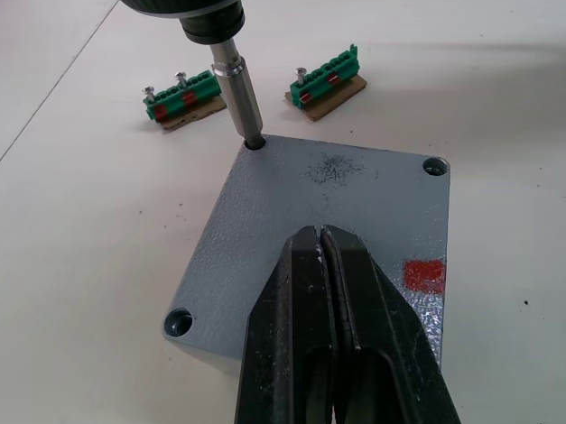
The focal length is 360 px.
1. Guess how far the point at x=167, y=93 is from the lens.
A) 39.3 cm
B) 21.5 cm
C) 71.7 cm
B
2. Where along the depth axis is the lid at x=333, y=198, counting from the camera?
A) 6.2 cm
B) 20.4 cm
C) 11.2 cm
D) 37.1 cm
C
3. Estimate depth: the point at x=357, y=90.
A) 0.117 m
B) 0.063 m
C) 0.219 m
C
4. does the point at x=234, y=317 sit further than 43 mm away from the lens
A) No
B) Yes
B
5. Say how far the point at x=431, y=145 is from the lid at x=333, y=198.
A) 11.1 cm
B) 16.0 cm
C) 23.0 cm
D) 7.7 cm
A
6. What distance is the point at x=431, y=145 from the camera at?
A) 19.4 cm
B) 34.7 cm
A
